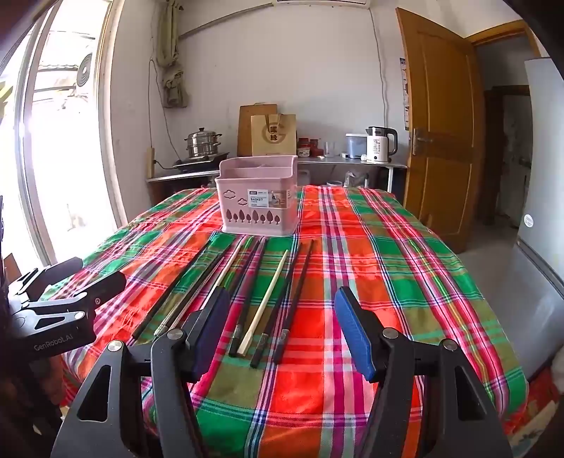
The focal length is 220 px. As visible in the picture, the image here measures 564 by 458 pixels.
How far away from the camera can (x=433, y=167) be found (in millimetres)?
1161

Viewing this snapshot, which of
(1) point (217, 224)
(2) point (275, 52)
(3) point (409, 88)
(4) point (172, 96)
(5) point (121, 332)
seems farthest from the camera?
(4) point (172, 96)

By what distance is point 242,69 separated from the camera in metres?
1.387

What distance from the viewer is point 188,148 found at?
142.3 centimetres

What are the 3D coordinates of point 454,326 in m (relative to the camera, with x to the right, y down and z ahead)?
(0.199, 0.102, 0.172)

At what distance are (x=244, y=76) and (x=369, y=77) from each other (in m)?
1.029

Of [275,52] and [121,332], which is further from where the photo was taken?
[275,52]

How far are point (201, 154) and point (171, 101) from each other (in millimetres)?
683

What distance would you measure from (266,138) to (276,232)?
3.914ft

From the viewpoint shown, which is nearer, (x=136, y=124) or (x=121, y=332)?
(x=121, y=332)

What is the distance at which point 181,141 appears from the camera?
5.506 ft

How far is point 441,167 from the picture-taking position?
3.790 ft

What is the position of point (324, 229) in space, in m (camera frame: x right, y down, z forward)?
(0.083, -0.013, 0.405)

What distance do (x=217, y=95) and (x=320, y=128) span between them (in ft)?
3.018

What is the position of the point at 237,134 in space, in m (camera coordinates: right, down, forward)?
(-0.361, -0.852, 1.642)

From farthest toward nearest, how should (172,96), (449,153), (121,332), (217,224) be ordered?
1. (172,96)
2. (449,153)
3. (217,224)
4. (121,332)

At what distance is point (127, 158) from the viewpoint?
1.161m

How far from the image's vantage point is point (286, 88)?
1435 mm

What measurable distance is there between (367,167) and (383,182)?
0.167 m

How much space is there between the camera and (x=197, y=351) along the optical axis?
66 millimetres

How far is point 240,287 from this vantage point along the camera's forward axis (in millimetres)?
274

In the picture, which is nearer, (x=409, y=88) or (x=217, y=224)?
(x=217, y=224)

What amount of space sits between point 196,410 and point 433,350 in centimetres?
17.3
